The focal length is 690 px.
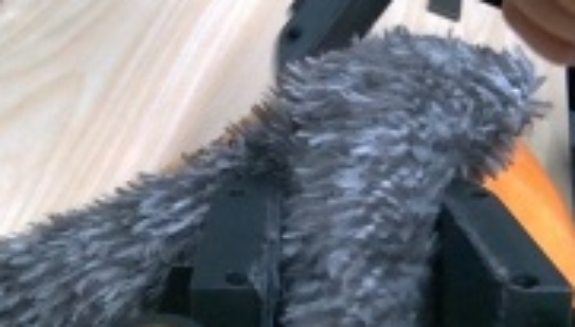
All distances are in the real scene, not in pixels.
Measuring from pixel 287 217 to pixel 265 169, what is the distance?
0.062 feet

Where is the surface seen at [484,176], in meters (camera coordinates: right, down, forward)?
(0.034, 0.002, 0.119)

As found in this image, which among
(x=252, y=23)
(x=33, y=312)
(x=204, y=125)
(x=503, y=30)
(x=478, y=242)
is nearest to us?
(x=478, y=242)

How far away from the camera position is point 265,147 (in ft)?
0.39

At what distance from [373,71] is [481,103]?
0.75 inches

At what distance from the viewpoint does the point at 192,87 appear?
318 mm

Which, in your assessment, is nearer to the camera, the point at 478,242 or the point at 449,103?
the point at 478,242

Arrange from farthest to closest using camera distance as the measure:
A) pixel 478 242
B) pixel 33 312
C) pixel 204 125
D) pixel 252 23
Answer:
pixel 252 23 → pixel 204 125 → pixel 33 312 → pixel 478 242

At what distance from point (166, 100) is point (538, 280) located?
0.821 ft

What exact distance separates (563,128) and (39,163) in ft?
0.93

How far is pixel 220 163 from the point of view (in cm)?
12.4

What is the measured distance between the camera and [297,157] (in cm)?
10.7

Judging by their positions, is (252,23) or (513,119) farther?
(252,23)

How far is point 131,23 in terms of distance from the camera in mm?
338

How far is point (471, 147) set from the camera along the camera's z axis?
0.373ft

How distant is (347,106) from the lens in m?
0.11

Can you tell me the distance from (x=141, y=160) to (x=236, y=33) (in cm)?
10.7

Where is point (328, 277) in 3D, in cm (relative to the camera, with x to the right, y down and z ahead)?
(0.5, 1.4, 8.7)

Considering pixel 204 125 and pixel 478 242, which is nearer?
pixel 478 242

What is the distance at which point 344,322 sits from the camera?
0.08 metres

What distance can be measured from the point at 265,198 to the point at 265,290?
2.2 centimetres

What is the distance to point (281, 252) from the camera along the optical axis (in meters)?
0.09

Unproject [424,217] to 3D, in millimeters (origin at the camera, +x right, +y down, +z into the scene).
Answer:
(19, 7, 95)
